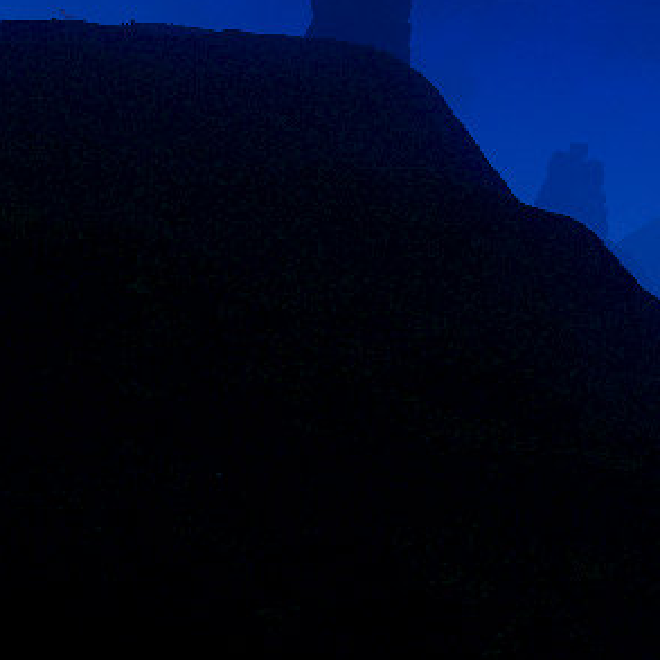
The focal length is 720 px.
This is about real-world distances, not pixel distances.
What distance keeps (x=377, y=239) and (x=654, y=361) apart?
1286 cm

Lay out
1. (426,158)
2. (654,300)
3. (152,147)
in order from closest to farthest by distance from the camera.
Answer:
1. (152,147)
2. (654,300)
3. (426,158)

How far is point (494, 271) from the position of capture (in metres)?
24.4

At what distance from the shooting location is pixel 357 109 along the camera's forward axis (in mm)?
38509

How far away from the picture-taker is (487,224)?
26.6 metres

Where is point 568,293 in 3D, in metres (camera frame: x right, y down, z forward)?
(9.20, -1.38, 27.33)

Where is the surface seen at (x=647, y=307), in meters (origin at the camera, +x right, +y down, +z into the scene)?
(13.67, -0.95, 30.40)

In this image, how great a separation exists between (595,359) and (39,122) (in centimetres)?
2223

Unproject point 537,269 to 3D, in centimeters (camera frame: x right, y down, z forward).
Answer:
(782, -228, 2669)

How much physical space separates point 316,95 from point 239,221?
1697 cm

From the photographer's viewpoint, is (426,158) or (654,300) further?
(426,158)

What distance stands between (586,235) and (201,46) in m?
25.1

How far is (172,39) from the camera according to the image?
41.5 metres

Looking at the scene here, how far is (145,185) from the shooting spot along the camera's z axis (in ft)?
81.9

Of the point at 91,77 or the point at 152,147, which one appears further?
the point at 91,77

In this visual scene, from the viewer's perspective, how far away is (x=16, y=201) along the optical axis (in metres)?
19.3

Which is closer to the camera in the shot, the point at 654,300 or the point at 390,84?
the point at 654,300

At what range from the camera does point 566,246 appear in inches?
1136

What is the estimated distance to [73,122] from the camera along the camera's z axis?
27.1m

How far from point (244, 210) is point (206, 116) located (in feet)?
29.3

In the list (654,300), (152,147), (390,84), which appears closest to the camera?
(152,147)

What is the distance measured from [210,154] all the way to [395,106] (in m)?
16.7

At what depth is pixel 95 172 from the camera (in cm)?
2490
